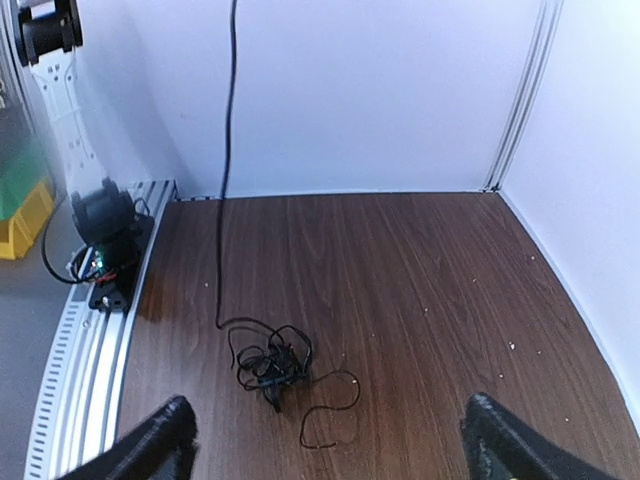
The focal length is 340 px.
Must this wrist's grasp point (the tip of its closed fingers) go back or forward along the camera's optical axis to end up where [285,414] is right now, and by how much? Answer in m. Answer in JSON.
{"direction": "forward", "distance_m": 0.252}

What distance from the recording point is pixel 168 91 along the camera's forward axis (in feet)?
1.70

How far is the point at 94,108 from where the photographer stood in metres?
0.50

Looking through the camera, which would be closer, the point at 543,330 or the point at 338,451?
the point at 338,451

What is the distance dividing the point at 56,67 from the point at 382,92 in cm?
52.4

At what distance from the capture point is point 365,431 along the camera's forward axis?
0.34 metres

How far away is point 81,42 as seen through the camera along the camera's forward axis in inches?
12.45

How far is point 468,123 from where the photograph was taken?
0.64 metres

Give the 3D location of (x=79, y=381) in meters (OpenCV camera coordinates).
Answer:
(-0.316, 0.185, 0.330)

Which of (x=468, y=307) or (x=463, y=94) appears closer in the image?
(x=468, y=307)

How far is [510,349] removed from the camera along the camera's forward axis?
0.41 m

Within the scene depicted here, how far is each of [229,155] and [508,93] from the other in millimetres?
584

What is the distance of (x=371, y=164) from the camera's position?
68.1cm

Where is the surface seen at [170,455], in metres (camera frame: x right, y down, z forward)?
(-0.044, 0.062, 0.075)

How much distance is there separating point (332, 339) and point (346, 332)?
0.02 m

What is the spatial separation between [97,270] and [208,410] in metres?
0.30

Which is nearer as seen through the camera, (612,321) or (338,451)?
(338,451)

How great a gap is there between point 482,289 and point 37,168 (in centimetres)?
83.8

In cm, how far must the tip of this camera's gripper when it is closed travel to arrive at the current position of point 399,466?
29.8

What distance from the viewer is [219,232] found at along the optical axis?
54.6 centimetres

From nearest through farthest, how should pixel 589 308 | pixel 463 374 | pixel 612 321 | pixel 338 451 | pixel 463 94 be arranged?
pixel 338 451
pixel 463 374
pixel 612 321
pixel 589 308
pixel 463 94

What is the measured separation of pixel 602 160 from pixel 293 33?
56.0 cm

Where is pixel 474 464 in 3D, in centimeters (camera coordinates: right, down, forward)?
(4.5, 6.8, 7.9)

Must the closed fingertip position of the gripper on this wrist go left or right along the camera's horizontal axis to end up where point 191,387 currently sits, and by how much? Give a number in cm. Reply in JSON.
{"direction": "left", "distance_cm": 16.0}

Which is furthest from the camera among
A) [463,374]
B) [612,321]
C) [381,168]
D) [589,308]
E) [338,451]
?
[381,168]

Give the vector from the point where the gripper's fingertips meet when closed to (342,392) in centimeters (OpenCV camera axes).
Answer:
(1.9, 12.6, 27.6)

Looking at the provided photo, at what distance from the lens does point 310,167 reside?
26.22 inches
